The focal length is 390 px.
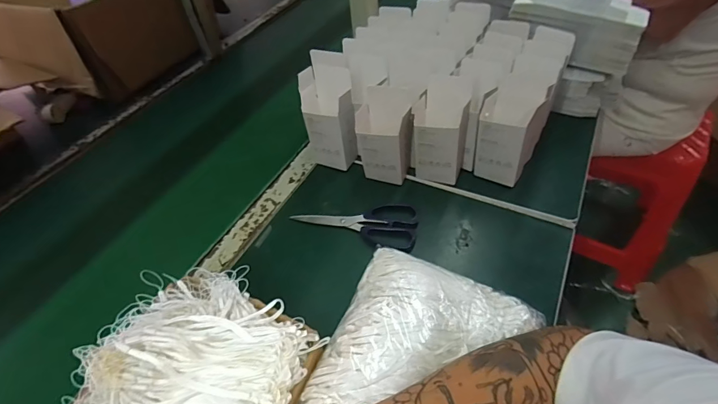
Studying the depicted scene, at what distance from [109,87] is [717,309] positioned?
1.575 metres

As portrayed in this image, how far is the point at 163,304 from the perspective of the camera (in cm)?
42.8

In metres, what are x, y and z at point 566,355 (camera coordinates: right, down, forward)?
(0.182, 0.134, 0.339)

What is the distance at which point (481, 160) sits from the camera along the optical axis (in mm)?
575

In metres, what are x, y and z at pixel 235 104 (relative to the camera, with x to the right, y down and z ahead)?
(-0.257, -0.204, 0.808)

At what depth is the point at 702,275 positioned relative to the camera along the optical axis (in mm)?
1067

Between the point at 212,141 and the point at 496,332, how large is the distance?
60.0cm

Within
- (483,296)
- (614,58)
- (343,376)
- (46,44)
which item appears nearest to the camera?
(343,376)

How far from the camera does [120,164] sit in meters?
0.721

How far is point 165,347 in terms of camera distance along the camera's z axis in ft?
1.202

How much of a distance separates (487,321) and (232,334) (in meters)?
0.272

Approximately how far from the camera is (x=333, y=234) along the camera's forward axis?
1.827 ft

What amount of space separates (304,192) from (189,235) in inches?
8.60

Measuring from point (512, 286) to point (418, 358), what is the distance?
178 millimetres

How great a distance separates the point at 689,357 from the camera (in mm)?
282

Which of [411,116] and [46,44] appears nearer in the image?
[411,116]

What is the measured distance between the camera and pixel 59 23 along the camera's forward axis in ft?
2.325

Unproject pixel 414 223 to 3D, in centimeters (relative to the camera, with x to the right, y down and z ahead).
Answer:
(7.8, 3.0, 54.5)

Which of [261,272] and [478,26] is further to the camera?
[478,26]

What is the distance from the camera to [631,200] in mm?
1448

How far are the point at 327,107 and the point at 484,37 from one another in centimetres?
26.5

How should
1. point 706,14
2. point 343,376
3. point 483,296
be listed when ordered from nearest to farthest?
1. point 343,376
2. point 483,296
3. point 706,14
